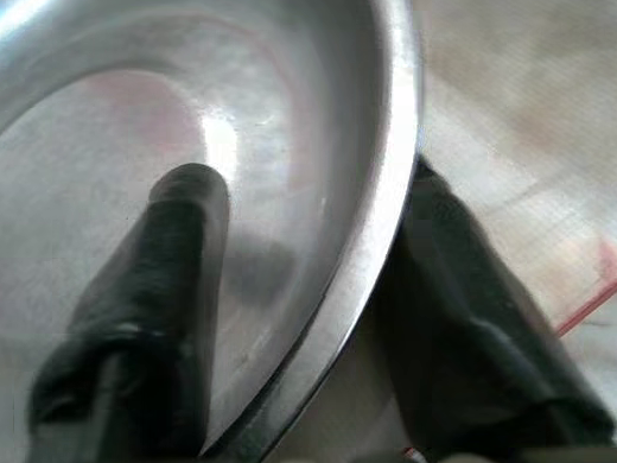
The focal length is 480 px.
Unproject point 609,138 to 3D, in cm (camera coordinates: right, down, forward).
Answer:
(5.7, -1.8, 9.5)

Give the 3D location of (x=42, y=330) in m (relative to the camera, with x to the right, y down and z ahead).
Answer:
(-0.065, 0.024, 0.113)

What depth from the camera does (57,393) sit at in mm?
70

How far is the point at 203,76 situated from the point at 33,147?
0.062m

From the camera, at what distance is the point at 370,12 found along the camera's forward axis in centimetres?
8.6

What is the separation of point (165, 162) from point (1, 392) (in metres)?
0.068

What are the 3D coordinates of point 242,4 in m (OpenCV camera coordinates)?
(-0.018, -0.062, 0.129)

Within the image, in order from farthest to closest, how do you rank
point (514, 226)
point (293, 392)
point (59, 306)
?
1. point (59, 306)
2. point (514, 226)
3. point (293, 392)

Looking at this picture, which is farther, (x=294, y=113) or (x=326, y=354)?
(x=294, y=113)

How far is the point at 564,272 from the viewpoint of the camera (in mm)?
86

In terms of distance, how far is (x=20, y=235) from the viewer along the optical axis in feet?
0.425

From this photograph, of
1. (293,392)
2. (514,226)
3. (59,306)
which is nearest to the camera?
(293,392)

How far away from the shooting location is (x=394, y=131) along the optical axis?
0.070m

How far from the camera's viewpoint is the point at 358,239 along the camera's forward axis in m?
0.065

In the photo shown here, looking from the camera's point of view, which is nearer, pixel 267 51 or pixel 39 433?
pixel 39 433

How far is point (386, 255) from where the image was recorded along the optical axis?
2.51 inches

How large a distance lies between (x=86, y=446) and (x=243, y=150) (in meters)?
0.076

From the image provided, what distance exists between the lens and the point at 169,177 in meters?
0.082

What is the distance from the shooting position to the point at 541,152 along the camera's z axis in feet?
0.322

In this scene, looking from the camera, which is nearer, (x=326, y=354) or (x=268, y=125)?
(x=326, y=354)

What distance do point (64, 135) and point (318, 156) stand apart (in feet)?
0.287

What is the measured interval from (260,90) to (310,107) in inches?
0.73
